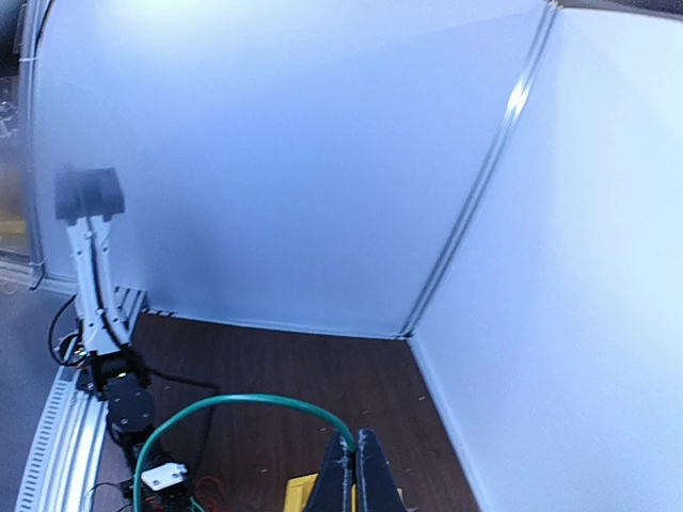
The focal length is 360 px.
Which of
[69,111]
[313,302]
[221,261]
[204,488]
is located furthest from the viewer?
[313,302]

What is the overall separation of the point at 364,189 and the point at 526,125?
1.287 ft

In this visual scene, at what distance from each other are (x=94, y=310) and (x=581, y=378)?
725mm

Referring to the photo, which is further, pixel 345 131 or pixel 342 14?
pixel 345 131

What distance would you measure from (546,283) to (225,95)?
69.2 centimetres

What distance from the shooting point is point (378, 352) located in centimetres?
90.6

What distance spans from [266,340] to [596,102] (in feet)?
2.82

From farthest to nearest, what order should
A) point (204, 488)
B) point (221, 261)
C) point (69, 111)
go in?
point (221, 261)
point (69, 111)
point (204, 488)

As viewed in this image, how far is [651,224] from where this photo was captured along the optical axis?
16.25 inches

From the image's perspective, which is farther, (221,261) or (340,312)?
(340,312)

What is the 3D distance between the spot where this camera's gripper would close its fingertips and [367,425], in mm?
680

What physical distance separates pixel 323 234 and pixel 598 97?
2.107ft

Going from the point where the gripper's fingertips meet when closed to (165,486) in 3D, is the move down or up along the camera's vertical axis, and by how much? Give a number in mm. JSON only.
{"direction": "down", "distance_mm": 200}

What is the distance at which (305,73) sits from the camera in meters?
0.61

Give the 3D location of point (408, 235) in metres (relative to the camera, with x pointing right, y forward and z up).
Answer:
(0.147, 0.859, 0.044)

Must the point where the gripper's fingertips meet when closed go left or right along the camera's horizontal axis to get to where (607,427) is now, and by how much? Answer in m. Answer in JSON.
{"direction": "right", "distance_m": 0.404}

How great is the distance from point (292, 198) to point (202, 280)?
0.29 m

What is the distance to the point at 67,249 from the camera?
2.228 ft

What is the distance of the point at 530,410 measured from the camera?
1.892 feet

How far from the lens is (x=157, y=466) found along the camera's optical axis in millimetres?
352

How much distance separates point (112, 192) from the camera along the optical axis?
0.38 metres

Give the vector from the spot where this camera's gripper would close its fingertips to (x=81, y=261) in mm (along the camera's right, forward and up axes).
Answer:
(-320, 263, 45)

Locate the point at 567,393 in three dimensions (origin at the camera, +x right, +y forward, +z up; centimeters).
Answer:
(37.8, 51.1, -24.0)

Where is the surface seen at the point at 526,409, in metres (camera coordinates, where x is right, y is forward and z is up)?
(0.341, 0.587, -0.295)

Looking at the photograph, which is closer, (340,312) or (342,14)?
(342,14)

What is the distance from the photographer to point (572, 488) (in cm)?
43.5

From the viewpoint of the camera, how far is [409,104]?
0.68 metres
